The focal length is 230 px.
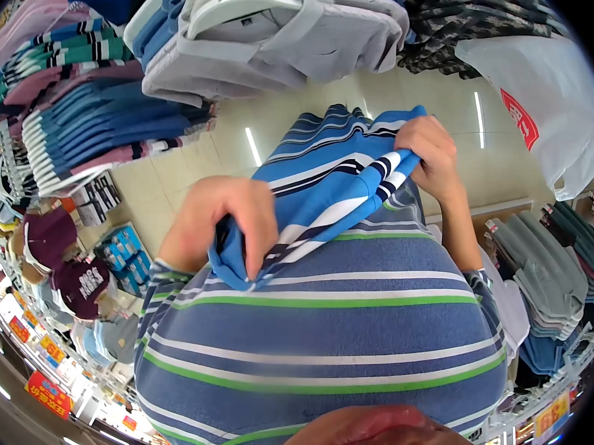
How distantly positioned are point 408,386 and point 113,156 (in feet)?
2.094

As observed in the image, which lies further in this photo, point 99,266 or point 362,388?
point 99,266

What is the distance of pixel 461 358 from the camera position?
0.428ft

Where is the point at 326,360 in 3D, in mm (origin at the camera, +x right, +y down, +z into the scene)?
(24, 100, 144)

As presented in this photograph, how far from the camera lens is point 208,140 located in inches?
55.58

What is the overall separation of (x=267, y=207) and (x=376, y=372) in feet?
0.560

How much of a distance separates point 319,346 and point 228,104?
1247 millimetres

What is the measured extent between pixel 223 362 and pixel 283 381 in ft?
0.173

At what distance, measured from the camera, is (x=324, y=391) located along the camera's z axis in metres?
0.128

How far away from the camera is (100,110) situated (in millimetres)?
335

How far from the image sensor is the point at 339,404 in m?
0.117

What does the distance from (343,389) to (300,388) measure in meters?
0.030

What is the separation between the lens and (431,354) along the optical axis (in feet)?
0.444

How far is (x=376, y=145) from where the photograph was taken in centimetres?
29.8

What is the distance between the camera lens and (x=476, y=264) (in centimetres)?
29.5

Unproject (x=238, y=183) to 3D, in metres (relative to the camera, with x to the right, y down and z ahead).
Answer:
(-0.052, -0.036, 0.198)

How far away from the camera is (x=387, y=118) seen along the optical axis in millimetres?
342

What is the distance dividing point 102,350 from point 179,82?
2.258 m

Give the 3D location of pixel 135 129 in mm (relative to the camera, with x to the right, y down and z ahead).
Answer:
(-386, -232, 415)
